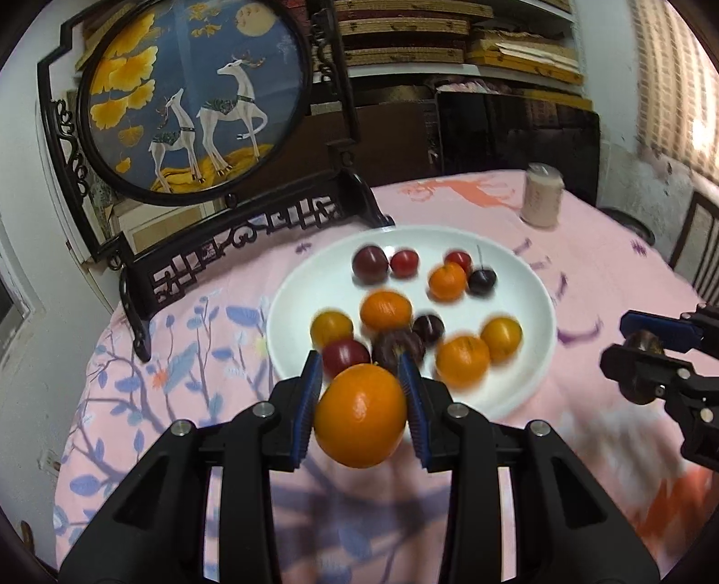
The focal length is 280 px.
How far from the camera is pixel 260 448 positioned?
63 millimetres

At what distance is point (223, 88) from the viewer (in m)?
0.236

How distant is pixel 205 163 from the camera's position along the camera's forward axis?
10.70 inches

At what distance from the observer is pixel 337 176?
0.384 metres

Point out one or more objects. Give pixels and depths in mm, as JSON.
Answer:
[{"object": "orange", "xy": [360, 416], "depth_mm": 85}]

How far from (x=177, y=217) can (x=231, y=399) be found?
3.430 feet

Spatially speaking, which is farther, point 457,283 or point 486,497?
point 457,283

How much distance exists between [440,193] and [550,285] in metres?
0.288

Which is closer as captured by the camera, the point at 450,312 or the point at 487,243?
the point at 450,312

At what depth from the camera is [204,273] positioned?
370 millimetres

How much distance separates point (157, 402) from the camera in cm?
21.3

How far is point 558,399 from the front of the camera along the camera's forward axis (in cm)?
16.9

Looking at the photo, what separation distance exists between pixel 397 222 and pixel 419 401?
0.361 m

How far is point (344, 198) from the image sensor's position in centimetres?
40.8

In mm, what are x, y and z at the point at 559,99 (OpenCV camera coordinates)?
(959, -910, 834)

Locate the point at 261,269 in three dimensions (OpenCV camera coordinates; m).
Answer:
(-0.133, -0.030, 0.362)

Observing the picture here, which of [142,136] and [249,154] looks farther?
[249,154]

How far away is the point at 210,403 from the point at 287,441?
7.49 inches
